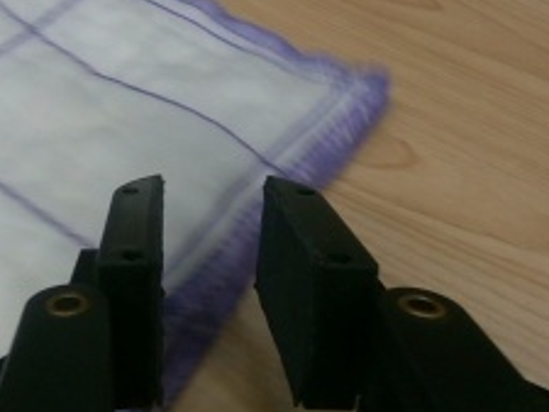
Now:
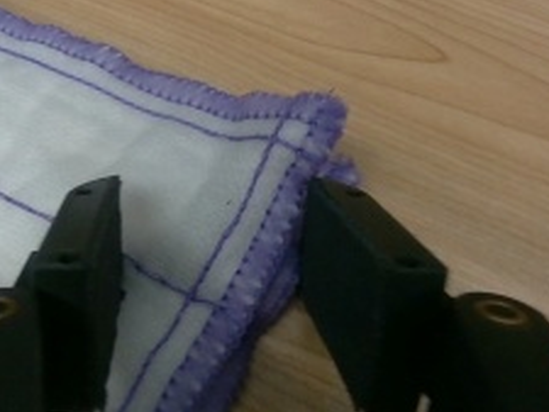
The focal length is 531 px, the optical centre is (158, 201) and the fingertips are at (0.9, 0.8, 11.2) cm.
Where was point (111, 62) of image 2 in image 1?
[209, 8]
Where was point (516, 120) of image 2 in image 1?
[486, 50]
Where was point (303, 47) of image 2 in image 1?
out of view
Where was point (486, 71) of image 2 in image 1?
[468, 18]
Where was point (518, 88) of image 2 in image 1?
[490, 31]
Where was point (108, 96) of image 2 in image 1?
[205, 30]
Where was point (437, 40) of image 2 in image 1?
out of view
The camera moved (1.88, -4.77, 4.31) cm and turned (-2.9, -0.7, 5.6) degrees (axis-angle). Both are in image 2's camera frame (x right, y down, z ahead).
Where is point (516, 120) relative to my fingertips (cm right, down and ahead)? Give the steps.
Match in image 1: (486, 50)
Lens distortion: small
With the camera's turn undone = (486, 50) rotated by (2.9, 0.7, -5.6) degrees = (483, -13)
Shift in y = -13 − 120 = -133 px
Pixels from centre = -13 − 201 = -214 px
Depth = (focal length × move down − pixels from centre × move ahead) / shift = (531 × (-4.77) − (-214) × 4.31) / (-133) = (-2532.87 − (-922.34)) / (-133) = -1610.53 / (-133) = 12.1 cm
Right of the camera = (x − centre x) × depth / focal length = (516 − 158) × 12.1 / 531 = 8.2 cm
Down from the camera = (y − centre y) × depth / focal length = (120 − 201) × 12.1 / 531 = -1.8 cm
From the fingertips = (right, down, depth) − fingertips = (8.2, -1.8, 12.1) − (0.9, 0.8, 11.2) = (7.3, -2.6, 0.9) cm
Is that point where the fingertips would close? no
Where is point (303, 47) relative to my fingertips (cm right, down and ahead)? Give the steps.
Match in image 1: out of view, so can't triangulate
Depth ≈ 13.2 cm
Right of the camera = (x − centre x) × depth / focal length = (303 − 158) × 13.2 / 531 = 3.6 cm
Down from the camera = (y − centre y) × depth / focal length = (47 − 201) × 13.2 / 531 = -3.8 cm
From the fingertips = (right, down, depth) − fingertips = (3.6, -3.8, 13.2) − (0.9, 0.8, 11.2) = (2.7, -4.6, 2.0) cm
Is that point where the fingertips would close? no
